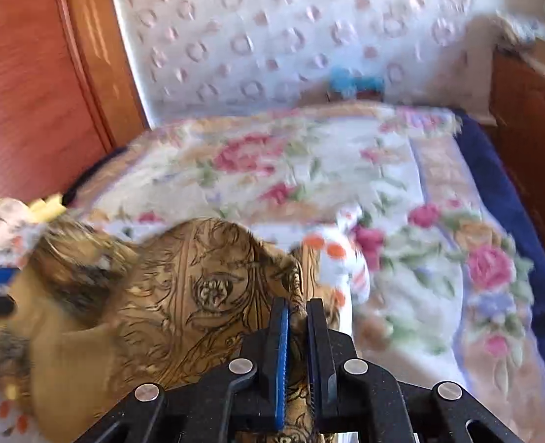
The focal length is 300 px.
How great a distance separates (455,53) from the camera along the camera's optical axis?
131.7cm

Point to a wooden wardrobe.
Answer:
(3, 67)

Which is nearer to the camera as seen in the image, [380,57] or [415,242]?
[415,242]

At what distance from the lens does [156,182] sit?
980mm

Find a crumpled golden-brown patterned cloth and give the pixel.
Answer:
(181, 299)

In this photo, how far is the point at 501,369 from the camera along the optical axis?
0.332m

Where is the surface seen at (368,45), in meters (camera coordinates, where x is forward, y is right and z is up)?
(1.498, 0.538, 1.031)

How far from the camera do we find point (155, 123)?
2.202 meters

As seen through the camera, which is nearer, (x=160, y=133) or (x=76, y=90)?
(x=76, y=90)

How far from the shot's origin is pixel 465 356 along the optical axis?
372mm

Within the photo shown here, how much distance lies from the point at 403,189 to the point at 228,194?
1.542 ft

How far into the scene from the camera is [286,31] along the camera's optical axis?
5.139 feet

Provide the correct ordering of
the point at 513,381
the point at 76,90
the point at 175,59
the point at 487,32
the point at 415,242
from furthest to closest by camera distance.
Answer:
1. the point at 175,59
2. the point at 487,32
3. the point at 76,90
4. the point at 415,242
5. the point at 513,381

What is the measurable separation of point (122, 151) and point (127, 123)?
975 millimetres

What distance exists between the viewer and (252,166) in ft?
3.072

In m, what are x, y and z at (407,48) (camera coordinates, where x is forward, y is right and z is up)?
(1.411, 0.748, 1.001)

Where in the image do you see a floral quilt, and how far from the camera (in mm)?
(299,170), 865 mm

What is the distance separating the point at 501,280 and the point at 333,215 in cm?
38.7

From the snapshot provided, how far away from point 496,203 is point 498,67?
1261mm

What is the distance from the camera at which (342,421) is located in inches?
2.36
